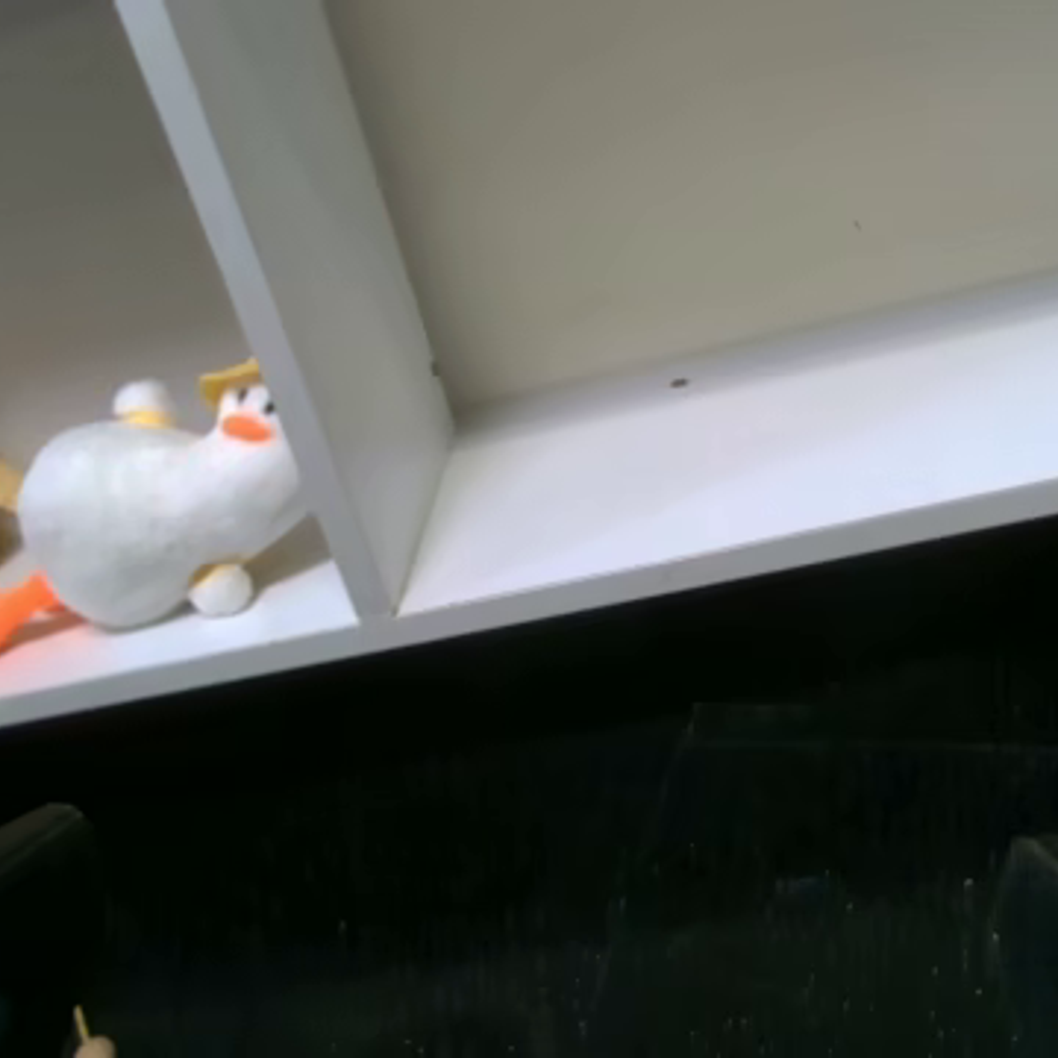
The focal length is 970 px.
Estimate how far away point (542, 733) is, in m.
0.39
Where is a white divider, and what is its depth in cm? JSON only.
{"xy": [242, 63], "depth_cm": 29.3}
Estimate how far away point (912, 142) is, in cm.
43.1
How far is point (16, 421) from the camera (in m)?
0.45
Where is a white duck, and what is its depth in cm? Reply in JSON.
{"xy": [157, 504], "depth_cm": 33.6}
